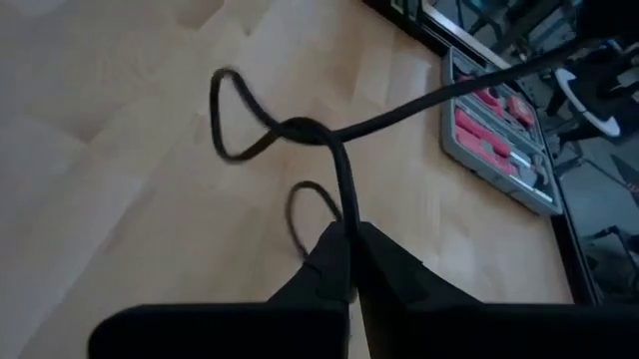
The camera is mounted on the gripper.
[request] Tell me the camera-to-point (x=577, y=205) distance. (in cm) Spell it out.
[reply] two hundred forty-two centimetres
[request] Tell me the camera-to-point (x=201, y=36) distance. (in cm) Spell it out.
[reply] thirty-one centimetres
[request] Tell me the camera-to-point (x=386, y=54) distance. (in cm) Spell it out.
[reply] forty-seven centimetres
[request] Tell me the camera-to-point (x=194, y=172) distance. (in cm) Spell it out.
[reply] twenty-four centimetres
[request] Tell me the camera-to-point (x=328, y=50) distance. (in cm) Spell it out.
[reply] forty centimetres
